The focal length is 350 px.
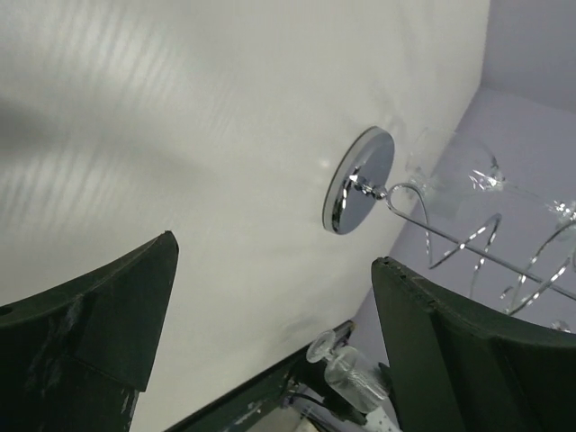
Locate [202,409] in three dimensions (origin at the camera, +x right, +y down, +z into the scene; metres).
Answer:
(-0.104, 0.225, 0.416)

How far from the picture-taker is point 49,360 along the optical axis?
68mm

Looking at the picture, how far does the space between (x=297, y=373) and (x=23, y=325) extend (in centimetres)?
70.0

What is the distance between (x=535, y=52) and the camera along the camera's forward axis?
2.257ft

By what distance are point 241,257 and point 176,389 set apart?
0.14 m

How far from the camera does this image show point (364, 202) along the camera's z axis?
473mm

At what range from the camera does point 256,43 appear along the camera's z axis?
209 mm

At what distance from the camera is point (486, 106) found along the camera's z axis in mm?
922

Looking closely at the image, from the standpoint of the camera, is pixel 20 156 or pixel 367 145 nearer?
pixel 20 156

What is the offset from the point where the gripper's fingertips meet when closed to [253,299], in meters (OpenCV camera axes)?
(-0.034, 0.066, 0.231)

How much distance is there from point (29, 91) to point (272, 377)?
56.1 cm

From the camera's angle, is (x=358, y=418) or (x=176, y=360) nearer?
(x=176, y=360)

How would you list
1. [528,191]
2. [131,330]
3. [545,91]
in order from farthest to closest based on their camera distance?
[528,191], [545,91], [131,330]

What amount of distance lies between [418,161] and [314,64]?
0.24 meters

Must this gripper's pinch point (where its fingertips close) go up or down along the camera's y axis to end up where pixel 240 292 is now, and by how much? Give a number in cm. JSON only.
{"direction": "down", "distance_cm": 5.2}

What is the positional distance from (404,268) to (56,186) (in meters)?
0.15

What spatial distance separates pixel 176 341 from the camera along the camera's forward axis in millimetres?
295

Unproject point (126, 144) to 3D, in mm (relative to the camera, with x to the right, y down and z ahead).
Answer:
(-80, -37, 171)

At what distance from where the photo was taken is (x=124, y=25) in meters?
0.14

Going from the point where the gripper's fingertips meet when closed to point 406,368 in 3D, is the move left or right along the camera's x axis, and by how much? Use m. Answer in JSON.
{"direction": "right", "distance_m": 0.042}

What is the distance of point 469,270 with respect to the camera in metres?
0.92

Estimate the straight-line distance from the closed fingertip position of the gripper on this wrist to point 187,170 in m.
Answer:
0.10

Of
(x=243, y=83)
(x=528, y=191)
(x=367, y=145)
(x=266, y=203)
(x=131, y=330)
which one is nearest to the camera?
(x=131, y=330)

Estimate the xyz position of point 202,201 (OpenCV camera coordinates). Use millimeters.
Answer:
(-59, -13, 237)

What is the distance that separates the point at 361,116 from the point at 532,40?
52.1cm

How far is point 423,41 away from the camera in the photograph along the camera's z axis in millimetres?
433

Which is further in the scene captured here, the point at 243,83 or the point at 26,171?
the point at 243,83
